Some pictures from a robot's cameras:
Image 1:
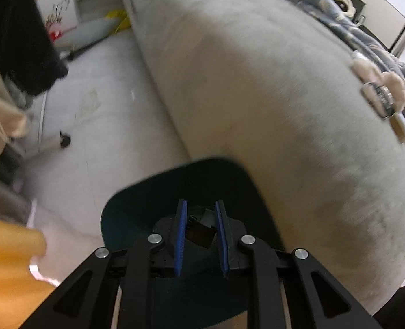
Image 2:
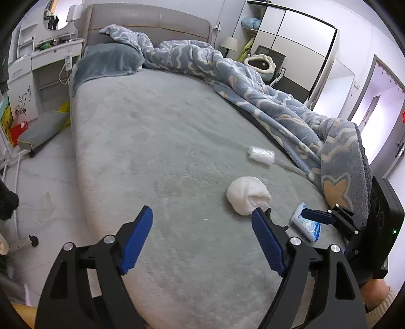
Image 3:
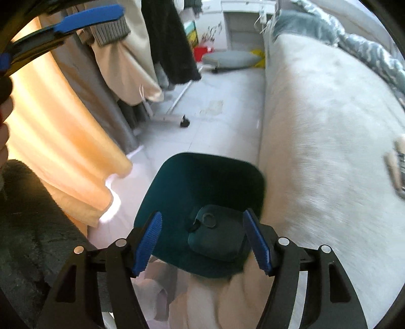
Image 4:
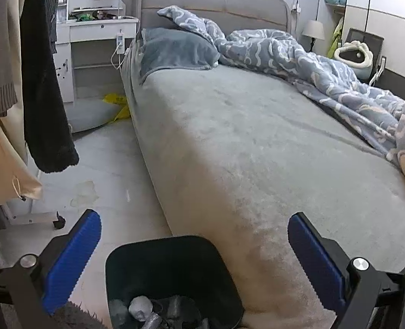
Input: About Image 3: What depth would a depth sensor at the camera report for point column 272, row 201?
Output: Roughly 0.194 metres.
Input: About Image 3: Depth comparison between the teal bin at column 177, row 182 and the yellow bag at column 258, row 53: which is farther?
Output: Farther: the yellow bag
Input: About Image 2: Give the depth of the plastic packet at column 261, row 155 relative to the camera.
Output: 0.330 metres from the camera.
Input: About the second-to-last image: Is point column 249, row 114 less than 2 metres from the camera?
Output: Yes.
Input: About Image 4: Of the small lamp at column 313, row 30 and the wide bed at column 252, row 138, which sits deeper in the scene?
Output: The more distant is the small lamp.
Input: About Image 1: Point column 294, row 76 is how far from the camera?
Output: It's about 0.160 metres away.
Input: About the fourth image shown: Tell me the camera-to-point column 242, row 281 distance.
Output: Somewhere near 0.341 metres.
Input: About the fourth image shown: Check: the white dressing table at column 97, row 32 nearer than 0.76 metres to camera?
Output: No.
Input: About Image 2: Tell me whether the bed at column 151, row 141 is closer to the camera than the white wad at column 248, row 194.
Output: No.
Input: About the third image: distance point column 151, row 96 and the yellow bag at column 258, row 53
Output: Around 1.254 metres, point to point.
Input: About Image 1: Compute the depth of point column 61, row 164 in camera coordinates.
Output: I'd say 0.478 metres.
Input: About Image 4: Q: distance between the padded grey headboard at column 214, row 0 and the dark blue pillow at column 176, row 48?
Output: My estimate is 0.963 metres.
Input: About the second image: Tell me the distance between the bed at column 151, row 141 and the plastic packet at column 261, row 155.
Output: Roughly 0.239 metres.
